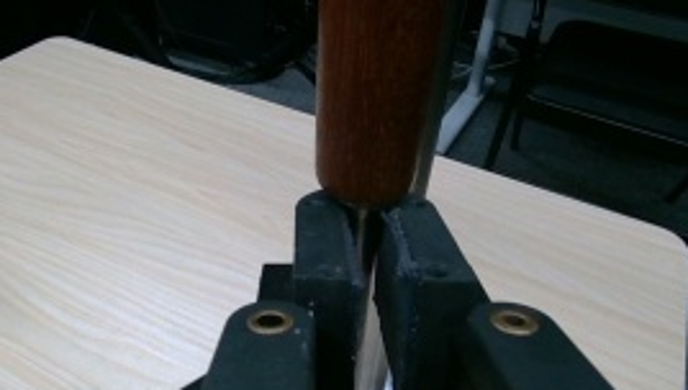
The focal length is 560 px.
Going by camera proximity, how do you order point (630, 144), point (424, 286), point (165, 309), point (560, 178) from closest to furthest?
point (424, 286) < point (165, 309) < point (630, 144) < point (560, 178)

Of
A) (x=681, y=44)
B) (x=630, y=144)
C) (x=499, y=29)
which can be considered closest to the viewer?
(x=630, y=144)

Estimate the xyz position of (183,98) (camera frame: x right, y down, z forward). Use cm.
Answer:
(-18.9, -11.3, 64.8)

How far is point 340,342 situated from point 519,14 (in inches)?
74.32

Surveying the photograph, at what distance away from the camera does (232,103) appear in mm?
644

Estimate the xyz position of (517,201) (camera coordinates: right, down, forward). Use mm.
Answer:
(162, 6, 536)

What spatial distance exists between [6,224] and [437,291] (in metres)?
0.511

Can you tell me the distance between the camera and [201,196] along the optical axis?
0.519 meters

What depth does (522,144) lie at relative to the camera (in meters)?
1.742

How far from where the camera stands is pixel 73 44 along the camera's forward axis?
739 mm

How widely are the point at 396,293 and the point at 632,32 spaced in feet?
4.861

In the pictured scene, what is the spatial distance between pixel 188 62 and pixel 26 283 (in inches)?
66.13

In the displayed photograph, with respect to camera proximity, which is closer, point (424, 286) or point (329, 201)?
point (424, 286)

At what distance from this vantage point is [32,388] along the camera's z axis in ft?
1.194

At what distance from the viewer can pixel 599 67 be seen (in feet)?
3.934

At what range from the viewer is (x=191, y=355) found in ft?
1.286

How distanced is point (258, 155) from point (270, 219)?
0.098 metres

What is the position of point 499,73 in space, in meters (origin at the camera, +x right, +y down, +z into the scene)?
(0.564, -0.445, 2.076)

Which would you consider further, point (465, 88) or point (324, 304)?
point (465, 88)

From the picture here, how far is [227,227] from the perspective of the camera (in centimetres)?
49.0

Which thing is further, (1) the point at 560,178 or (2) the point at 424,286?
(1) the point at 560,178

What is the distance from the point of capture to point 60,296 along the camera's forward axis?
0.423m

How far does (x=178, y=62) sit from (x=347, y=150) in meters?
2.051
